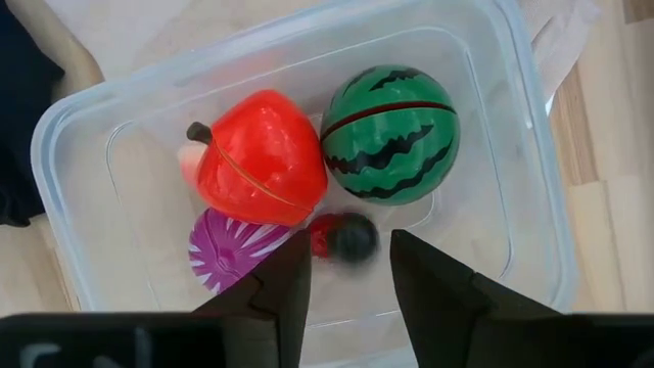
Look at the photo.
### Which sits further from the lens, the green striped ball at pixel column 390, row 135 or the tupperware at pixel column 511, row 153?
The tupperware

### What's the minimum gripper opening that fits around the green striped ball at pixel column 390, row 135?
~5.4 cm

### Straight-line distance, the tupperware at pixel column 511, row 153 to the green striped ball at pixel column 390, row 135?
~9.9 cm

